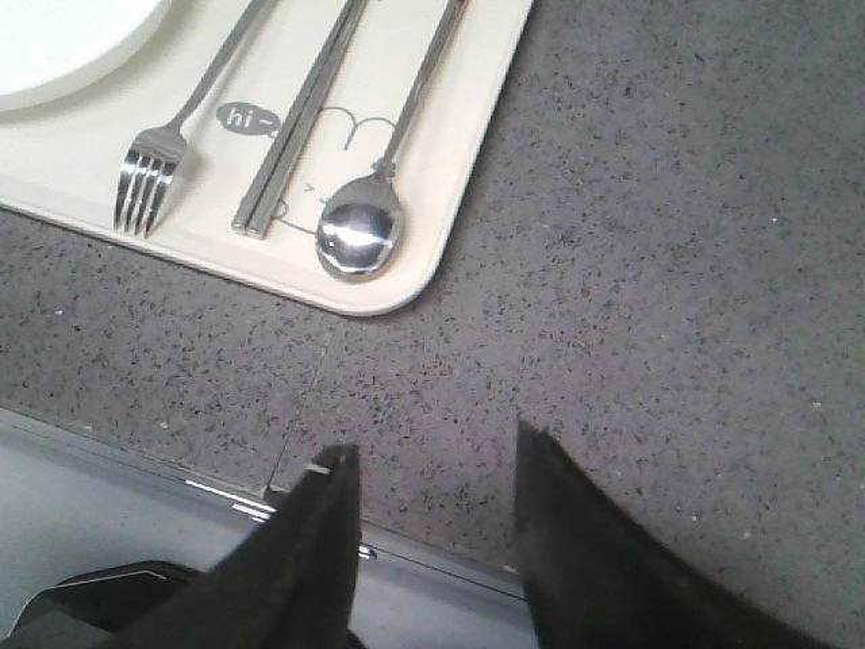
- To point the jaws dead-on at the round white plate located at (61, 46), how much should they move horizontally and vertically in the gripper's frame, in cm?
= left 19.1, then up 7.6
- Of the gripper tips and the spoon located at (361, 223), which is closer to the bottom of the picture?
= The gripper tips
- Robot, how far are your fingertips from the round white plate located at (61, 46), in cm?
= 33.7
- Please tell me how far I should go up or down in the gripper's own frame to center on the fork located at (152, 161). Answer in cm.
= up 2.7
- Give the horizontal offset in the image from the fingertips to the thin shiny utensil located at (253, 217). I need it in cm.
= left 8.4
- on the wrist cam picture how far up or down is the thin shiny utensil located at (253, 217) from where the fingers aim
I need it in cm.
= up 0.4
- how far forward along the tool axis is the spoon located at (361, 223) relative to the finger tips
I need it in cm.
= 18.8
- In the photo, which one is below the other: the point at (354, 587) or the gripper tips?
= The point at (354, 587)
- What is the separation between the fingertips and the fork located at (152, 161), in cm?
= 24.3
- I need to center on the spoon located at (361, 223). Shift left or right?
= left
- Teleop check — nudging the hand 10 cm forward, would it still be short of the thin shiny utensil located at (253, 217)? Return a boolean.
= True
